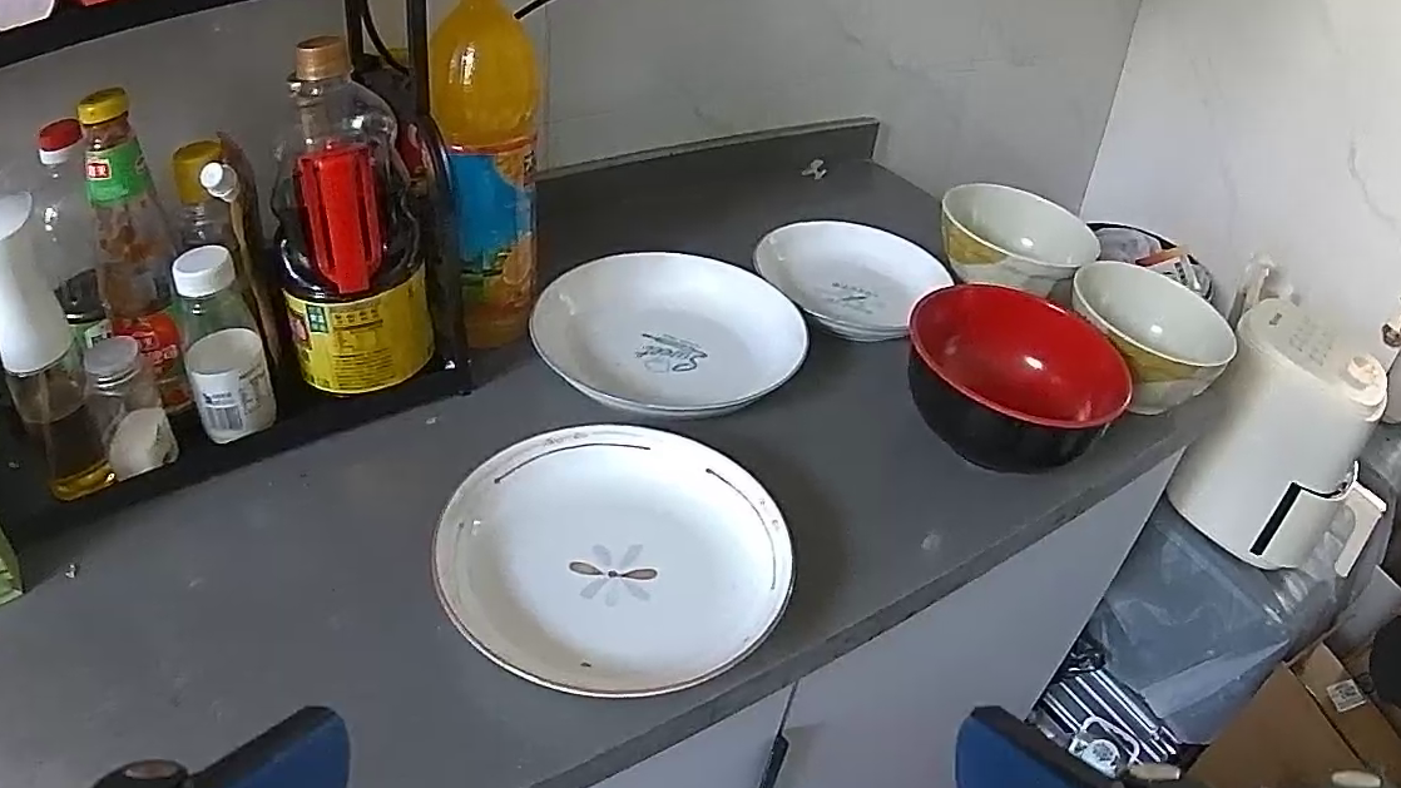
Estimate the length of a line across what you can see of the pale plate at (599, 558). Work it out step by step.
Actual size ≈ 19.9 cm
Opposite edges: (434, 561), (792, 561)
Apparent size = 792 - 434 = 358 px
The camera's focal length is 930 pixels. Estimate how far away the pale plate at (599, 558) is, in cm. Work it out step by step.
Depth = focal length * actual size / apparent size = 930 * 19.9 / 358 = 51.7 cm
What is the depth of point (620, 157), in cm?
85.1
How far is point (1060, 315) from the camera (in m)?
0.651
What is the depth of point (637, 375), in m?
0.674
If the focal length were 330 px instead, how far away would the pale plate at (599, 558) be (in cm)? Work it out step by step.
Depth = focal length * actual size / apparent size = 330 * 19.9 / 358 = 18.3 cm
